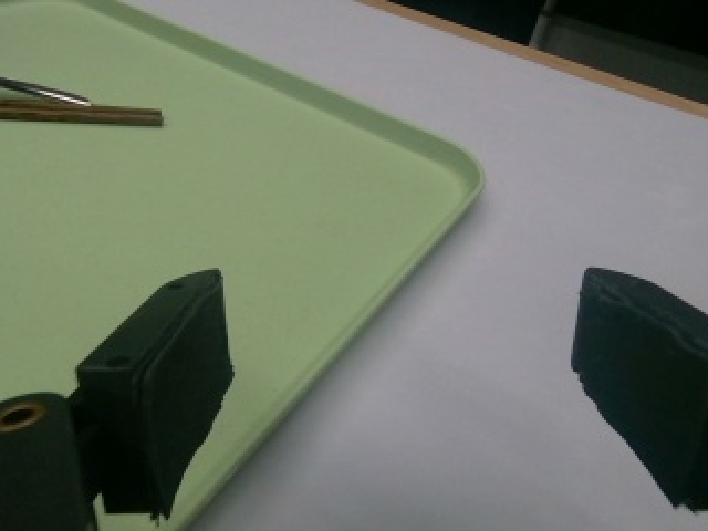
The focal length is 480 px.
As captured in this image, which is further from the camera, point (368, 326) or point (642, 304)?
point (368, 326)

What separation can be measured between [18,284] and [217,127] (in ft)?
0.441

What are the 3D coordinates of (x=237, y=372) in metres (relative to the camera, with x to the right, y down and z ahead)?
(-0.039, 0.036, 0.163)

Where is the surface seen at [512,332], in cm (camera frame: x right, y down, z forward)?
(6.3, 2.7, 19.2)

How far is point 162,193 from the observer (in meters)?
0.223

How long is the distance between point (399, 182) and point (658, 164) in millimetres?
180

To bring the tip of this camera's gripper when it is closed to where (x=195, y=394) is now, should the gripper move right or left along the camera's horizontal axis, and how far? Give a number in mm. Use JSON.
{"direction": "left", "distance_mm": 36}

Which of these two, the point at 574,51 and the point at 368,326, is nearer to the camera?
the point at 368,326

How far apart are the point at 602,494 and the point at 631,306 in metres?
0.101

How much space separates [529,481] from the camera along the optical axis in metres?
0.150

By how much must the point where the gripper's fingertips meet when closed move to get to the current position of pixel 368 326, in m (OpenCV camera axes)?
(-0.004, 0.017, 0.073)

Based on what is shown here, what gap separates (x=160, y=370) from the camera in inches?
2.66

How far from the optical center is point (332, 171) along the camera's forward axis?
9.93 inches

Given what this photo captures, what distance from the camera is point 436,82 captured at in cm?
35.2

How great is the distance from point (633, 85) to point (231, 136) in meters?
0.380

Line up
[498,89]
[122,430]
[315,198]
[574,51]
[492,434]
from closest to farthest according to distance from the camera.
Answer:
[122,430], [492,434], [315,198], [498,89], [574,51]

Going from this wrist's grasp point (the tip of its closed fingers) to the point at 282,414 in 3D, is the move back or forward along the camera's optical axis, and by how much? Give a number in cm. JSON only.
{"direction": "forward", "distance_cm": 3.5}

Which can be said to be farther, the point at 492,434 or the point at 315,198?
the point at 315,198

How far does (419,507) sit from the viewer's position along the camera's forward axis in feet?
0.461

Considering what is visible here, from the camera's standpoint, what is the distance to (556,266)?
22.4 cm

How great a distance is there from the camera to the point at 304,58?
1.157 ft

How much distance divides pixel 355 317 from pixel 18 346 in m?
0.115

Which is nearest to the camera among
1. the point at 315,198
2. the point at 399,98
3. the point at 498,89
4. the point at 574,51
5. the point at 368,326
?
the point at 368,326

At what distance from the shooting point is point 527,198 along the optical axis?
26.1 cm

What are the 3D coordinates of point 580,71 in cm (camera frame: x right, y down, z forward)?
(20.9, -17.9, 43.9)

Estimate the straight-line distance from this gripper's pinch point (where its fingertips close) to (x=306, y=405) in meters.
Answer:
0.066
